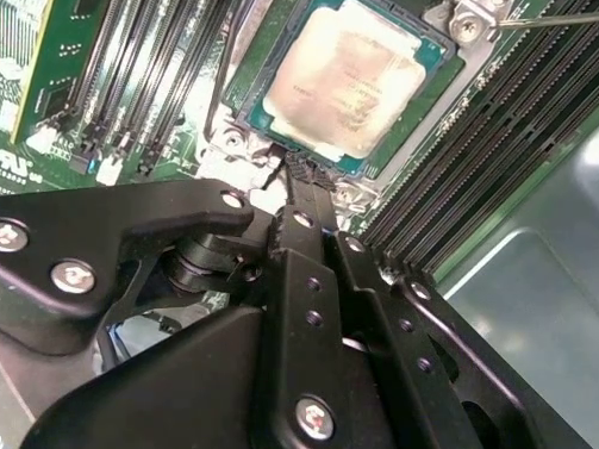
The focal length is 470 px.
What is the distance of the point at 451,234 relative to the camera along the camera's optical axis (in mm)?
199

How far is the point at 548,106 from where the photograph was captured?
0.552 ft

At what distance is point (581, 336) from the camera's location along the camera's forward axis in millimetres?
153

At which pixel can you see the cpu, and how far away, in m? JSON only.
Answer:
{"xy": [344, 75], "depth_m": 0.153}

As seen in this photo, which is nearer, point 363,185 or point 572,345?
point 572,345

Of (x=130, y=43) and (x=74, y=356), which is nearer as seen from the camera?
(x=74, y=356)

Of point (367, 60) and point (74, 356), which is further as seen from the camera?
point (367, 60)

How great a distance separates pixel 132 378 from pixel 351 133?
4.82 inches

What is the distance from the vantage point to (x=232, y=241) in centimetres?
11.2

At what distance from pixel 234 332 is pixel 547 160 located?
0.152 meters

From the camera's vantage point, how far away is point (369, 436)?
74mm

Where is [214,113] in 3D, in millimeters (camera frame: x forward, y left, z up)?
(163, 30, 39)

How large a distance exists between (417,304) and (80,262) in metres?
0.077

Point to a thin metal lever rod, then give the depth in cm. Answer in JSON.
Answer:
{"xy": [585, 16], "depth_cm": 12.0}

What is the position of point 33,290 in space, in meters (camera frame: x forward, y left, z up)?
(0.061, 0.036, -0.009)

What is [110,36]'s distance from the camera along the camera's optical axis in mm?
145

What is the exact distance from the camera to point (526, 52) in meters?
0.156

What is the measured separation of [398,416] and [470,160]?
4.89 inches

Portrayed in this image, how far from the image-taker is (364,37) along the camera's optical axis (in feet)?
0.482
